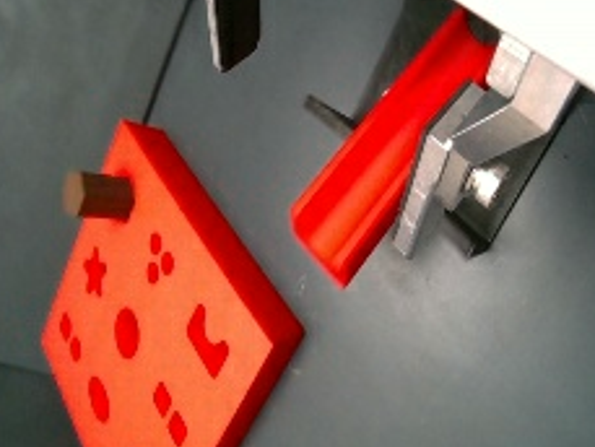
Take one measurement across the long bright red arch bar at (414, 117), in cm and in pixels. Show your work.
Actual size ≈ 14.9 cm
Edges: (313, 253), (474, 39)
Apparent size = √((474 − 313)² + (253 − 39)²) = 268 px
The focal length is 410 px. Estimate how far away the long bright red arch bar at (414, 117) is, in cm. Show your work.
Distance from the camera = focal length × actual size / apparent size = 410 × 14.9 / 268 = 22.8 cm
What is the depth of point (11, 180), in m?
0.439
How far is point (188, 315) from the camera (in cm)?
34.0
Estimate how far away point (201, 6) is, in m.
0.410
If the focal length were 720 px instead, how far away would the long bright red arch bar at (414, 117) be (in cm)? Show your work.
Distance from the camera = focal length × actual size / apparent size = 720 × 14.9 / 268 = 40.0 cm
